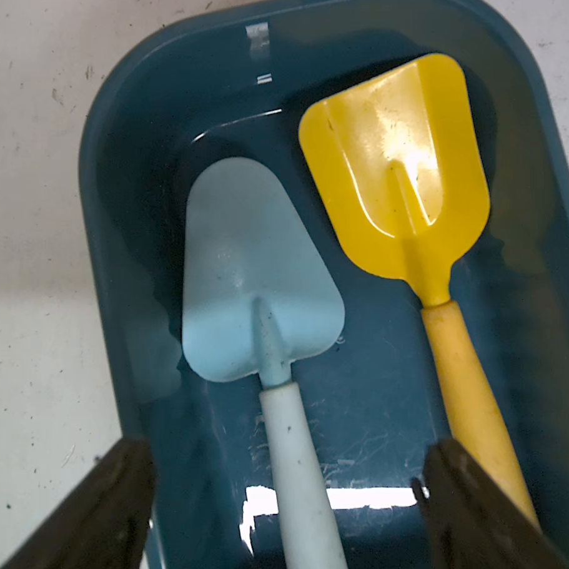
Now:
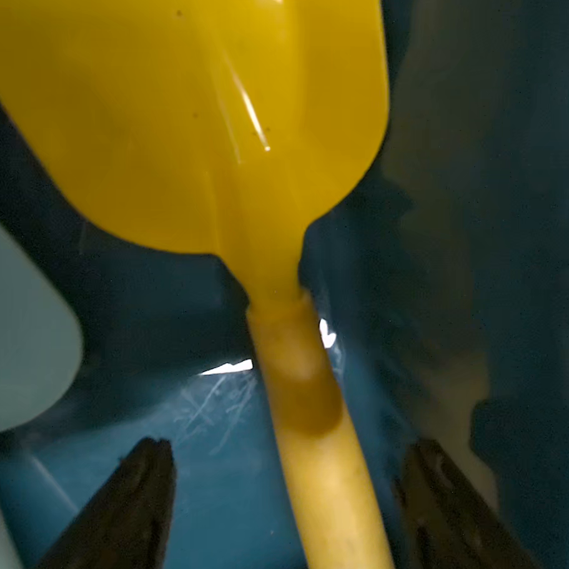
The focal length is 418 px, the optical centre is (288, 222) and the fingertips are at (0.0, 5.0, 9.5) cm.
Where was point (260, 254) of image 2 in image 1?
[427, 276]
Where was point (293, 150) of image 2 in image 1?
[443, 224]
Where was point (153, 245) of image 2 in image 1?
[378, 272]
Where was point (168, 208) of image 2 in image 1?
[384, 255]
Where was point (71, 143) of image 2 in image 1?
[348, 222]
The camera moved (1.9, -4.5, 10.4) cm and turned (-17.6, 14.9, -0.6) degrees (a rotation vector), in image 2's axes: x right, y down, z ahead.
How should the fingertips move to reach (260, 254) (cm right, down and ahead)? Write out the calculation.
In image 1: (427, 276)
Lens distortion: small
Corrected for the turn = (427, 276) rotated by (17.6, -14.9, 0.6) degrees = (313, 147)
Shift in y = 147 - 254 = -107 px
Pixels from centre = 147 - 222 = -75 px
Depth = (focal length × move down - pixels from centre × move ahead) / shift = (418 × (-4.5) - (-75) × 10.4) / (-107) = (-1881 - (-780)) / (-107) = -1101 / (-107) = 10.3 cm
Right of the camera = (x - centre x) × depth / focal length = (260 - 288) × 10.3 / 418 = -0.7 cm
Down from the camera = (y - centre y) × depth / focal length = (254 - 222) × 10.3 / 418 = 0.8 cm
From the fingertips = (right, down, depth) - fingertips = (-0.7, 0.8, 10.3) - (0.0, 5.0, 9.5) = (-0.7, -4.2, 0.8) cm
Is that point where the fingertips would close? no
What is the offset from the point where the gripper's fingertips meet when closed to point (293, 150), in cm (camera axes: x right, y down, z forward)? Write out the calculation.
In image 1: (443, 224)
Lens distortion: small, but non-square pixels can throw off triangulation
Estimated depth ≈ 9.1 cm
Right of the camera = (x - centre x) × depth / focal length = (293 - 288) × 9.1 / 418 = 0.1 cm
Down from the camera = (y - centre y) × depth / focal length = (150 - 222) × 9.1 / 418 = -1.6 cm
From the fingertips = (right, down, depth) - fingertips = (0.1, -1.6, 9.1) - (0.0, 5.0, 9.5) = (0.1, -6.6, -0.4) cm
Is that point where the fingertips would close? no
